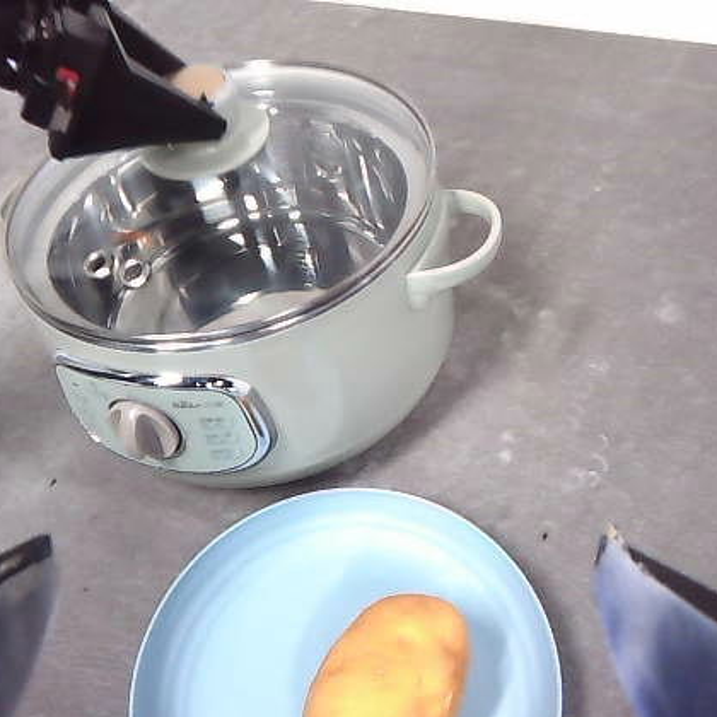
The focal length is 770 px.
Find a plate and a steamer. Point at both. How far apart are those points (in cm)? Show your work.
Plate: at (231, 649), depth ≈ 39.4 cm
Steamer: at (332, 376), depth ≈ 38.5 cm
Offset across the image ≈ 14.9 cm
Depth offset = 39.4 − 38.5 = 0.9 cm
Distance = √(offset across the image² + depth offset²) = √(14.9² + 0.9²) = 14.9 cm
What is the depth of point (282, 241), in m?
0.530
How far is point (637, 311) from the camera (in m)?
0.499
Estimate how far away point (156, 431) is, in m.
0.386
